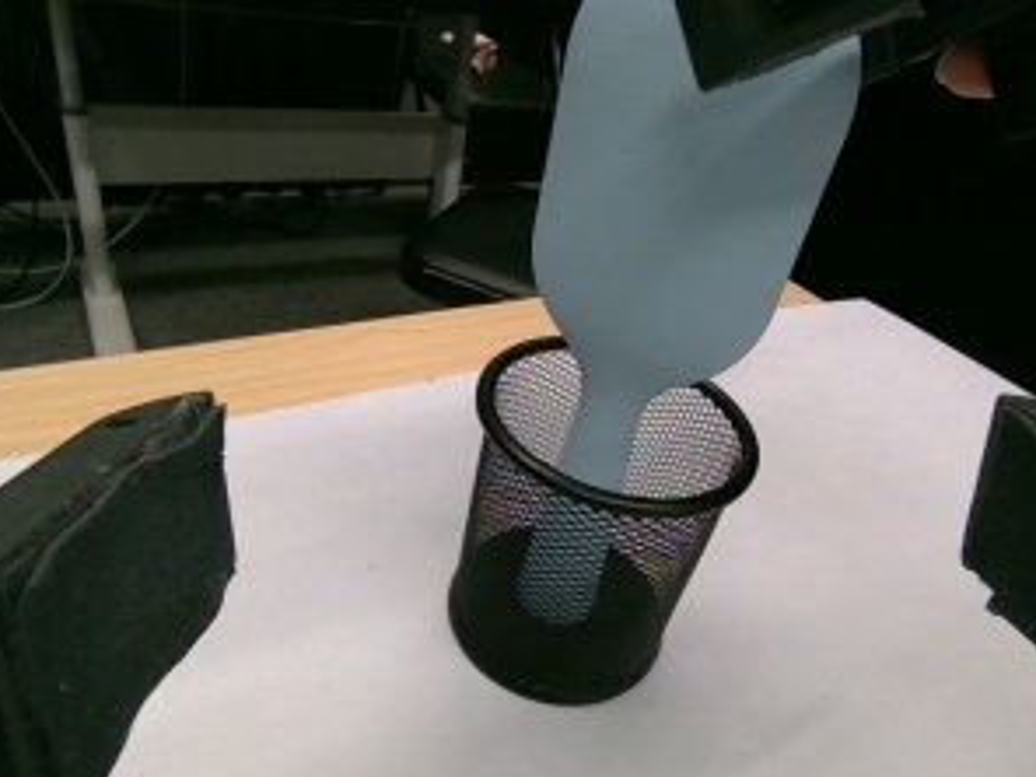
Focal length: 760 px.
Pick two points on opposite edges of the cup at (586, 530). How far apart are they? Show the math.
Physical size ≈ 7.4 cm
Opposite edges: (473, 496), (698, 564)
Apparent size = √((698 − 473)² + (564 − 496)²) = 235 px
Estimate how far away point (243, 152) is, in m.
1.568
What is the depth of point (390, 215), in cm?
217.6
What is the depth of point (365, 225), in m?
2.090
